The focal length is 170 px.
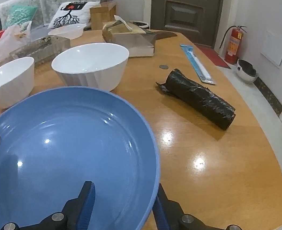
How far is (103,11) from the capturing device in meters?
0.886

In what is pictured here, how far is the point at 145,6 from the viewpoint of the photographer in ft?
4.882

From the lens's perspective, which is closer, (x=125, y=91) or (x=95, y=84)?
(x=95, y=84)

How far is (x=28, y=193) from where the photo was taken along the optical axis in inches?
4.73

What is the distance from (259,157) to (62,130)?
0.884 feet

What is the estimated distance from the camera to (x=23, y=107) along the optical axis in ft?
0.541

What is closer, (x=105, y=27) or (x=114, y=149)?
(x=114, y=149)

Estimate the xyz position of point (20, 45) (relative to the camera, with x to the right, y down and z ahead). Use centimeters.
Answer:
(-36.6, -24.2, 38.8)

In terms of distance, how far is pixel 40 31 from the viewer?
1148mm

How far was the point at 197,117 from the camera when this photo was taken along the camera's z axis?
0.239 meters

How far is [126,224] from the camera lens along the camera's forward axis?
0.091 meters

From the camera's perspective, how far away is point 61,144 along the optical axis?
0.514 feet

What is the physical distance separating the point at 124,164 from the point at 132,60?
0.928 ft

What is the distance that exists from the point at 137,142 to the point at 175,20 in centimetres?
208.6

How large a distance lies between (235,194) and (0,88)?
0.345m

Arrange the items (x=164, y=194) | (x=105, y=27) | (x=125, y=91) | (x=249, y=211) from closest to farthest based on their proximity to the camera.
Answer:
(x=164, y=194), (x=249, y=211), (x=125, y=91), (x=105, y=27)

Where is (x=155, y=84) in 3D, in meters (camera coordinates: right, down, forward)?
(0.026, -0.056, 0.295)
